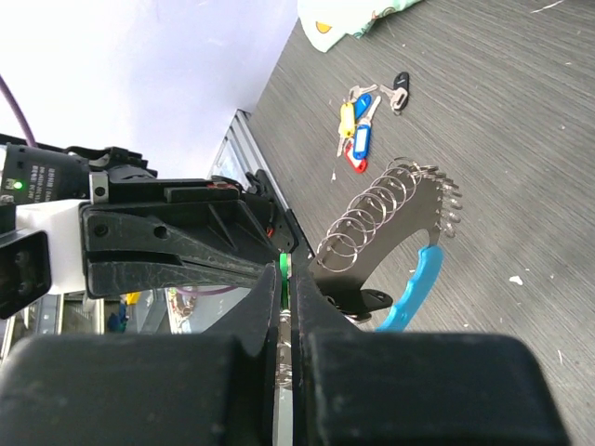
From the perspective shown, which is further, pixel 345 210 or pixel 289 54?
pixel 289 54

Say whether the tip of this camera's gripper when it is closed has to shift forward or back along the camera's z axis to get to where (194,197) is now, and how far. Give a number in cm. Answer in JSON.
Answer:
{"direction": "forward", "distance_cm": 9.0}

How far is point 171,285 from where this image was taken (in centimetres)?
22.2

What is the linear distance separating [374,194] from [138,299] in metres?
4.11

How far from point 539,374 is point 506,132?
0.36m

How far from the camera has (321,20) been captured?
538mm

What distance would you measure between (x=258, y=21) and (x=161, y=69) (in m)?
0.21

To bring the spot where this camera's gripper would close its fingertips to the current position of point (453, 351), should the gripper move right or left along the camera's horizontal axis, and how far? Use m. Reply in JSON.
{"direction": "right", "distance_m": 0.017}

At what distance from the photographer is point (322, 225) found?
53.7 centimetres

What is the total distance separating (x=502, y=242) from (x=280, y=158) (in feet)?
1.37

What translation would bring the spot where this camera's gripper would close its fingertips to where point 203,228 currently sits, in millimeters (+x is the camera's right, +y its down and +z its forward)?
(-56, -17, 88)

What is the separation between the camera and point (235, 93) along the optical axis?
79.4cm

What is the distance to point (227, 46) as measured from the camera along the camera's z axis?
28.23 inches

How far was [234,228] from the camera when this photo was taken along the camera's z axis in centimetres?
24.3

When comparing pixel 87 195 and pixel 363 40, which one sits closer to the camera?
pixel 87 195

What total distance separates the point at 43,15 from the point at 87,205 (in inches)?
22.12

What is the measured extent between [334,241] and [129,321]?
170.21 inches

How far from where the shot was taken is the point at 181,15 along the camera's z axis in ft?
2.13

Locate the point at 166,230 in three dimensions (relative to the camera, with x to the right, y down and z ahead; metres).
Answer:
(-0.074, 0.002, 0.214)

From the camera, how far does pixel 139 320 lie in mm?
3757

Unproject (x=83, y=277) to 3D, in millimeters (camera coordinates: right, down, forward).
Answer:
(-129, 31, 223)

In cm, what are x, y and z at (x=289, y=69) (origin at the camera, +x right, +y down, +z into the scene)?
(-0.5, -29.1, 67.1)

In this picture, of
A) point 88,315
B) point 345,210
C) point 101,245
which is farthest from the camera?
point 88,315

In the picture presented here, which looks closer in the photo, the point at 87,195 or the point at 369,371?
the point at 369,371

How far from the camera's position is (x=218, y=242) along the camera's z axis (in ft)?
0.72

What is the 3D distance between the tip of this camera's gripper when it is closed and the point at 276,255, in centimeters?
7.1

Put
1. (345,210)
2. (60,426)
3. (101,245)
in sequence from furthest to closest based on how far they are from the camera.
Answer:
(345,210) > (101,245) > (60,426)
